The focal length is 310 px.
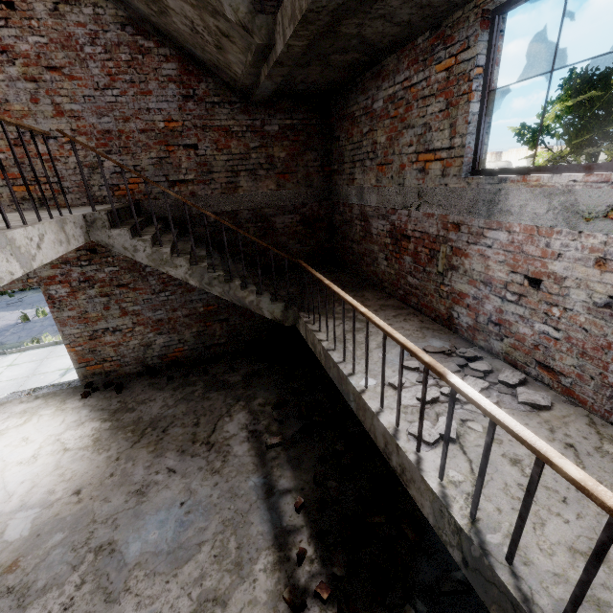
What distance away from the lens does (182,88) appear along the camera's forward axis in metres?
5.24

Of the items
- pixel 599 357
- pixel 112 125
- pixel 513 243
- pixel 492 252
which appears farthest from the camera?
pixel 112 125

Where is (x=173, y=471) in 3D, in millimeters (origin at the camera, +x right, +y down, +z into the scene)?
(-1880, 2342, 4344)

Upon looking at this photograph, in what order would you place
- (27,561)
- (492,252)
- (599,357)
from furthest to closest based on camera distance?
1. (27,561)
2. (492,252)
3. (599,357)

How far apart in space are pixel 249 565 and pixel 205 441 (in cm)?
198

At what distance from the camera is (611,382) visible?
2312 mm

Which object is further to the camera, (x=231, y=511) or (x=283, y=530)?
(x=231, y=511)

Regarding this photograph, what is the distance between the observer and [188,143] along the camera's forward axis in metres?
5.54

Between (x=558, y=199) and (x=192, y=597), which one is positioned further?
(x=192, y=597)

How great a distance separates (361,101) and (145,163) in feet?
12.7

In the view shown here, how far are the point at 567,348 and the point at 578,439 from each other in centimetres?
72

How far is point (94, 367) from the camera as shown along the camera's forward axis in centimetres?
642

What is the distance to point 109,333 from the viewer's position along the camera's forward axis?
247 inches

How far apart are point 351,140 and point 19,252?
502cm

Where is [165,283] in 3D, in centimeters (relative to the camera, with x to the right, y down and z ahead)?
(-289, -48, 626)

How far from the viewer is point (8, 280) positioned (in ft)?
6.67

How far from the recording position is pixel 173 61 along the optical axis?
5.08 metres

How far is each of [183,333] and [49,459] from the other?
296 centimetres

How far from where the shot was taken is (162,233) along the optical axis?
16.2 feet

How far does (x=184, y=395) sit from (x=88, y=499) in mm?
2120

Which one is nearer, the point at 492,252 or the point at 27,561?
the point at 492,252

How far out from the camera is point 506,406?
260 cm

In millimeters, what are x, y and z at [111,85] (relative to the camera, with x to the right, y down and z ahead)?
(-3147, -3565, 4949)
